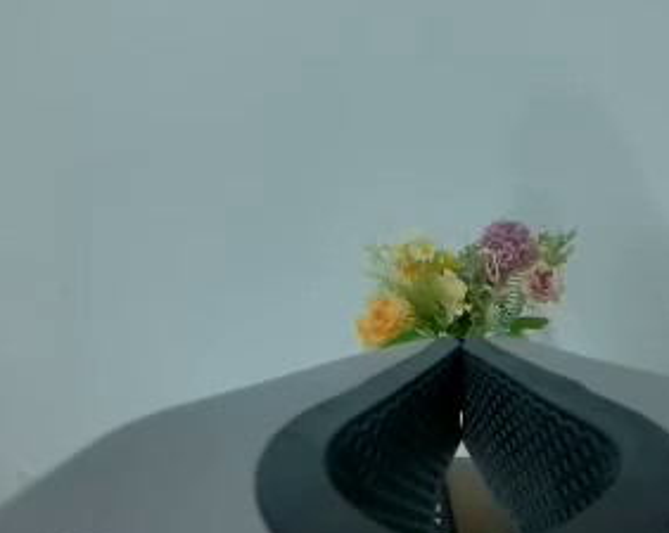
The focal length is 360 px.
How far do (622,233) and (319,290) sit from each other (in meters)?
0.558

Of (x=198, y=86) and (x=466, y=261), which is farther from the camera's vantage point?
(x=198, y=86)

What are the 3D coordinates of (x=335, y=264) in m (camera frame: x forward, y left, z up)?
(0.630, -0.002, 0.004)

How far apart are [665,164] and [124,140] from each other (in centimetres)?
110.3

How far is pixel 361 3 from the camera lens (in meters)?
0.582

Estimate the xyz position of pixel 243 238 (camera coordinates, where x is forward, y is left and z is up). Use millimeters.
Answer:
(664, 162, 47)

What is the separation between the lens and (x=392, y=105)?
586 millimetres

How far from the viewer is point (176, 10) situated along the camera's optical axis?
26.60 inches

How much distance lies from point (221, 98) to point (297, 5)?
24.0 cm

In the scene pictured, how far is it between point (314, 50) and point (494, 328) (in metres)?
0.577

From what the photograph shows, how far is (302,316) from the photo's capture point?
0.651 metres

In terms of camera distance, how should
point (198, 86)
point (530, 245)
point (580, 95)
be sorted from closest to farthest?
point (530, 245), point (580, 95), point (198, 86)

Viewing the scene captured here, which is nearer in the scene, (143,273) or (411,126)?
(411,126)

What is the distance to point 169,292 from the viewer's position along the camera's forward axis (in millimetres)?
707

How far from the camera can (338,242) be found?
0.626 meters

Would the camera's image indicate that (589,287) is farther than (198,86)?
No

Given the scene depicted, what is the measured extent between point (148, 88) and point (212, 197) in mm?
290

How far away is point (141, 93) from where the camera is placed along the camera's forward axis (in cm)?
70.1

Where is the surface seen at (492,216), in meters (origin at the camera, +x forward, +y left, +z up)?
(0.564, -0.264, 0.077)

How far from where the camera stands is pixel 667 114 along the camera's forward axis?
0.459 meters

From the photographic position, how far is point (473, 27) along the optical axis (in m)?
0.537

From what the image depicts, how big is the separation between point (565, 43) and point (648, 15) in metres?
0.252

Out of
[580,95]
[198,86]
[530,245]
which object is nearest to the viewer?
[530,245]
